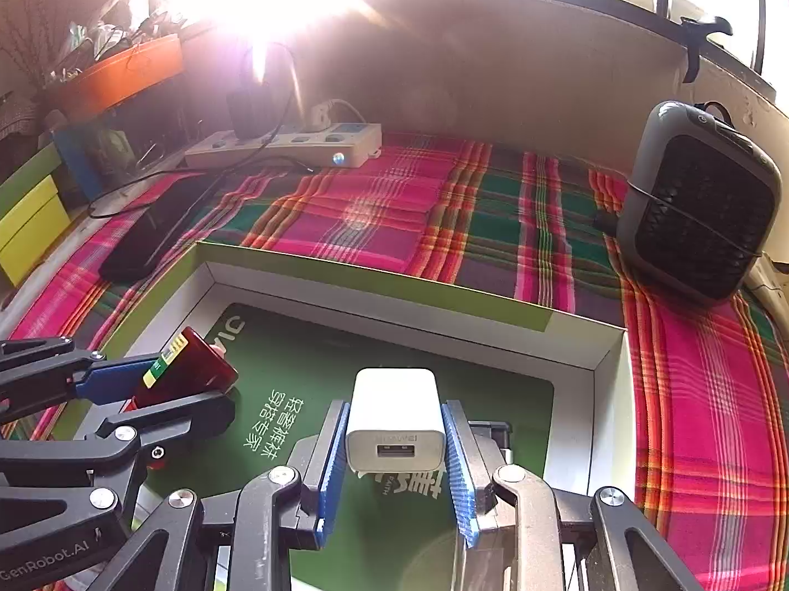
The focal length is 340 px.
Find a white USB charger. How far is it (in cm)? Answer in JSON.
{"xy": [395, 418], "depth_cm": 11.0}
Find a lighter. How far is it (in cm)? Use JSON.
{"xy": [477, 571], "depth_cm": 9.4}
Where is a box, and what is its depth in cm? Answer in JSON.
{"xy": [588, 351], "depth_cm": 14.3}
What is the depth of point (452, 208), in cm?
25.5
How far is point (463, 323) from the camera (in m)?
0.16
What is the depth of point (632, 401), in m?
0.11
